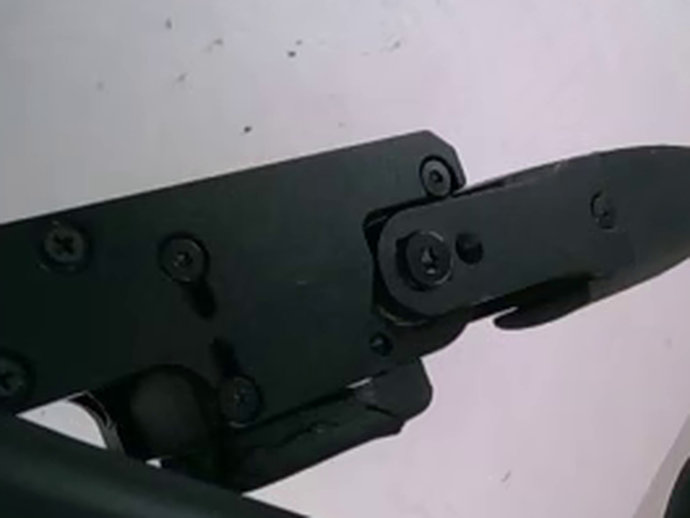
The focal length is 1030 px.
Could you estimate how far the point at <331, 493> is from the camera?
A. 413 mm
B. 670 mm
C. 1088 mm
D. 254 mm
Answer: A
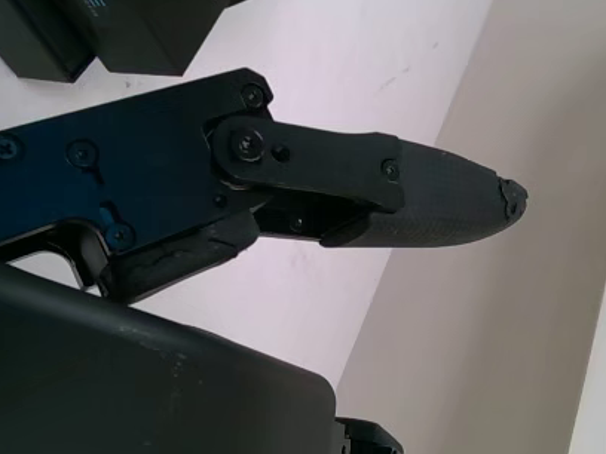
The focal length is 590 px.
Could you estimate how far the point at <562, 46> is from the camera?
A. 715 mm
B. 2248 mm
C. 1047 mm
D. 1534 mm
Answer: C
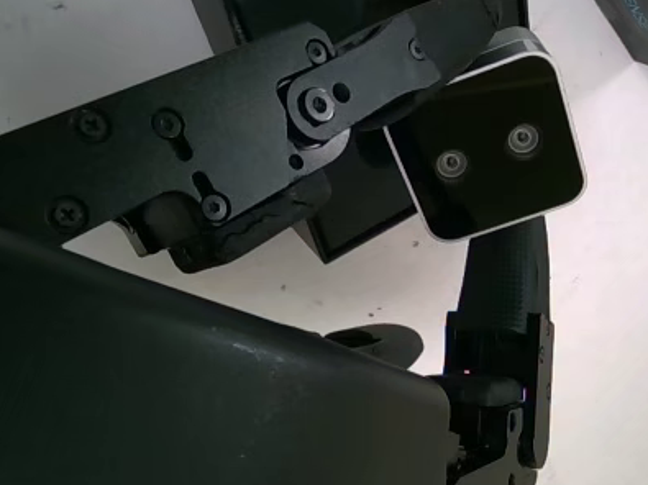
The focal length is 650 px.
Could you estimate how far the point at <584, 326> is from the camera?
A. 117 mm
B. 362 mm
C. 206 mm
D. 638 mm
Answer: B
